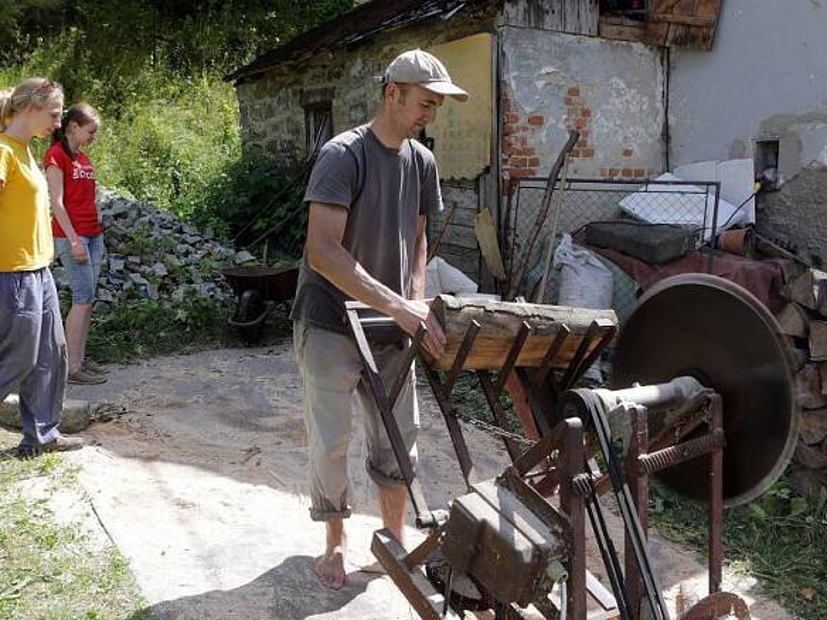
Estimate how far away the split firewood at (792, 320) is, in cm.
465.2
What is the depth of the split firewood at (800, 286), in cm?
467.2
